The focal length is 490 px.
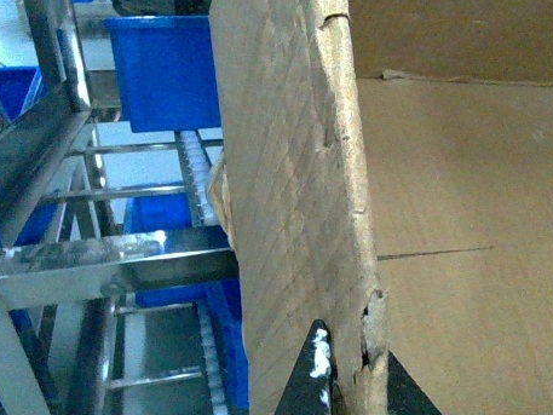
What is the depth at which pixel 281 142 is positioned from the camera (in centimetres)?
13.4

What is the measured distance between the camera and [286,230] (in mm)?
135

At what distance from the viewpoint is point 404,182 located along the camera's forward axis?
32.2cm

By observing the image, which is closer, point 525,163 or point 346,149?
point 346,149

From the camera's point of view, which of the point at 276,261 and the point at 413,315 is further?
the point at 413,315

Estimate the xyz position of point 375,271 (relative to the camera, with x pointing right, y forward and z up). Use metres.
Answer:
(0.015, 0.075, -0.010)

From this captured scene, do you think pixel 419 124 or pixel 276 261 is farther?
pixel 419 124

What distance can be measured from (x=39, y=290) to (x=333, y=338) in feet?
1.29

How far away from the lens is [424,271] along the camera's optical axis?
29.1 cm

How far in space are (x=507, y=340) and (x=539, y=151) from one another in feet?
0.52

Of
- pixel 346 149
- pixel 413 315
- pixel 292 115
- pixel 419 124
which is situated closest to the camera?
pixel 346 149

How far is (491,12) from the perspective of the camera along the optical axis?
1.044 feet

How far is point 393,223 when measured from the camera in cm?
30.5

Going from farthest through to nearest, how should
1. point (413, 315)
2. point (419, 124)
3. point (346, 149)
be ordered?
point (419, 124)
point (413, 315)
point (346, 149)

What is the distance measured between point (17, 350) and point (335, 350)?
439 mm

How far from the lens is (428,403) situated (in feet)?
0.24

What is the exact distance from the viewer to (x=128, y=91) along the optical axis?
0.80 m

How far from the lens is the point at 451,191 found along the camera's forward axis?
32.6 centimetres

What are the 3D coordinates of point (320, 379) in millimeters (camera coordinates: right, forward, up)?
(7, 76, -27)

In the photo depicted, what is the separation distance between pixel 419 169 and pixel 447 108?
0.216 ft

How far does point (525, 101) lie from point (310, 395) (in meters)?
0.38

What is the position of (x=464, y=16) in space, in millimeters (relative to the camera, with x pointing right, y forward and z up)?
(122, 318, 125)
